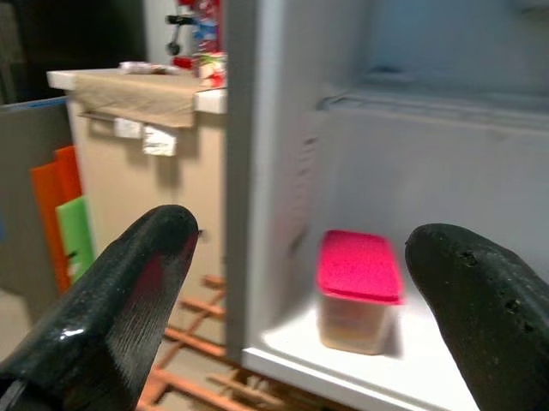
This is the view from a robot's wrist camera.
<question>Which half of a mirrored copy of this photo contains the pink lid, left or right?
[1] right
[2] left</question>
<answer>2</answer>
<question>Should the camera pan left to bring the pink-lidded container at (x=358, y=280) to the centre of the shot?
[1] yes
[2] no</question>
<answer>2</answer>
